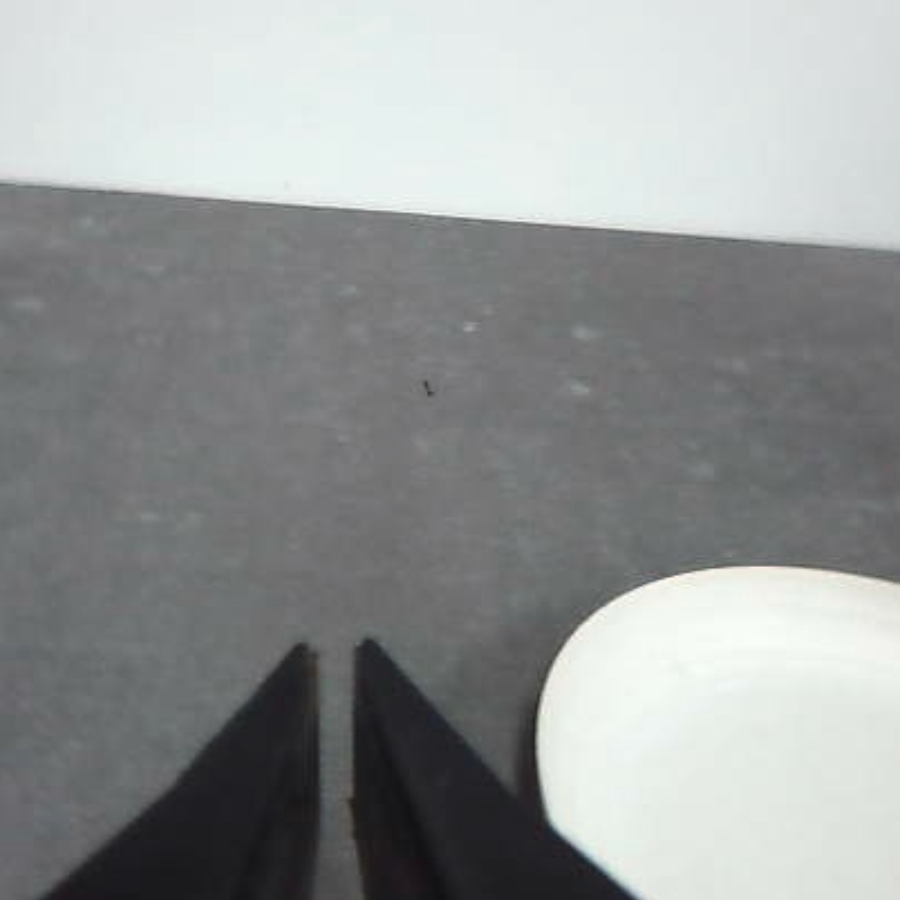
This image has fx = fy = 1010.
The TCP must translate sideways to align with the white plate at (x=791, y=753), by 13.4 cm right.
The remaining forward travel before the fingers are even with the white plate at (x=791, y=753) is 14.6 cm.
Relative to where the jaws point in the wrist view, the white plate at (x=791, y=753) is 12.6 cm down.
